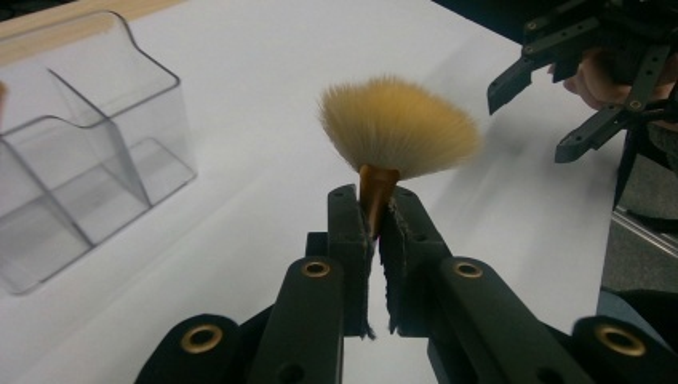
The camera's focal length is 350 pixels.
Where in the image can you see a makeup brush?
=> (398, 122)
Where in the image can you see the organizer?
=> (82, 160)
